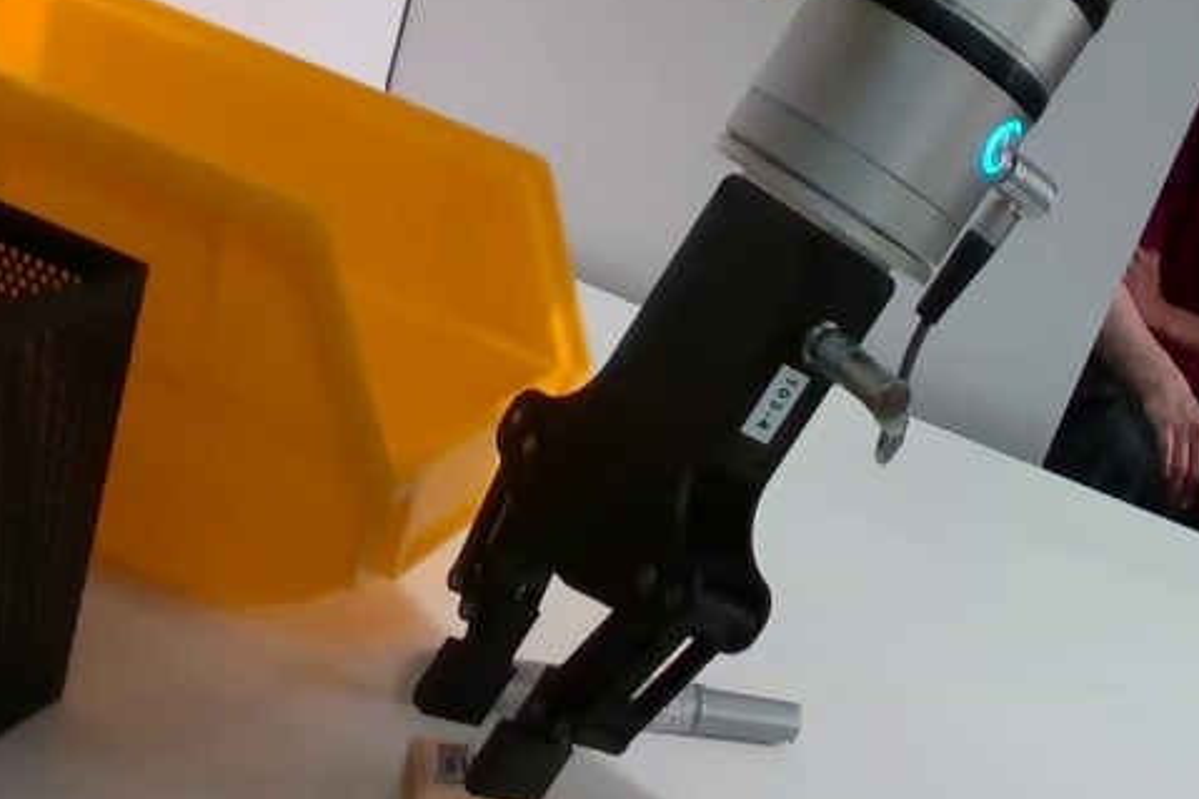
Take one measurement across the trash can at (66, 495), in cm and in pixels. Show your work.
True size ≈ 10.2 cm
Endpoints: (66, 234), (66, 672)
Size in pixels = 672 - 234 = 438 px
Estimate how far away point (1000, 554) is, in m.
0.650
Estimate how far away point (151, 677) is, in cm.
37.9
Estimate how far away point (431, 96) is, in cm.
83.6
